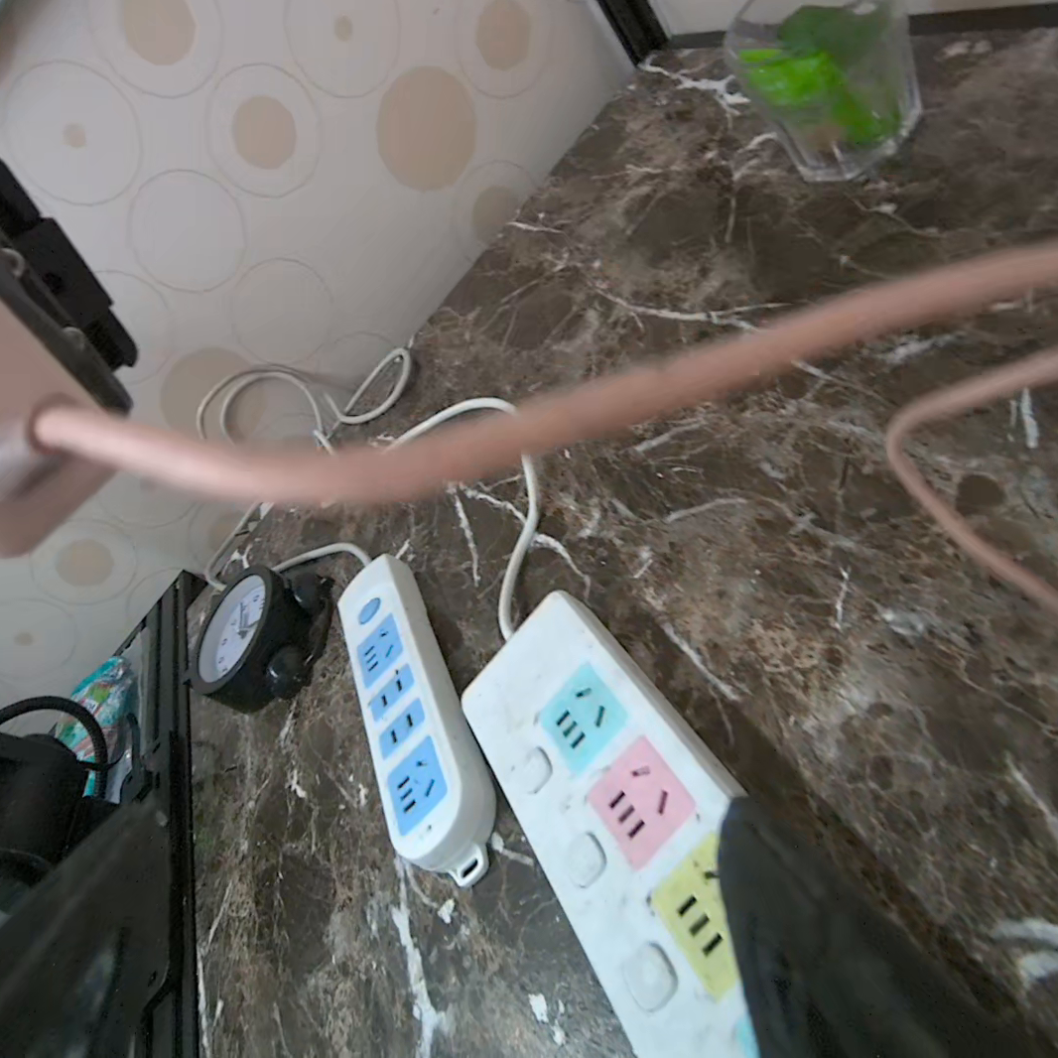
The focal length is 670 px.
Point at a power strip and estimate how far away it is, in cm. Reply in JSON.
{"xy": [616, 787], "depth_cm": 26.6}
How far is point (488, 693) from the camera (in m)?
0.335
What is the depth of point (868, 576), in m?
0.271
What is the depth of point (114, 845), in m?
0.083
